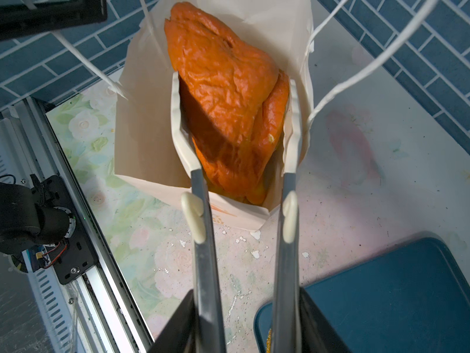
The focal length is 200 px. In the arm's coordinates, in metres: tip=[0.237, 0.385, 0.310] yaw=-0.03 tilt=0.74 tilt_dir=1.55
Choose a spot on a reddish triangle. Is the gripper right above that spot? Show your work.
Reddish triangle: pixel (224, 91)
Where the gripper would land: (243, 258)
Error right in the image ≈ -0.011 m
Error up in the image ≈ 0.118 m
Image right, in the arm's axes = (cos(yaw), sin(yaw)) = (cos(-0.03), sin(-0.03)) = (1.000, -0.030)
Image up, in the arm's axes = (-sin(yaw), cos(yaw)) = (0.030, 1.000)
Move = error right × image right + error up × image up = -0.011 × (1.000, -0.030) + 0.118 × (0.030, 1.000) = (-0.007, 0.118) m
Goal = tip + move = (0.237, 0.385) + (-0.007, 0.118) = (0.230, 0.503) m
Distance to move = √((-0.007)² + 0.118²) = 0.118 m
Lined up (within 0.02 m)? 0.118 ≥ 0.02, so no
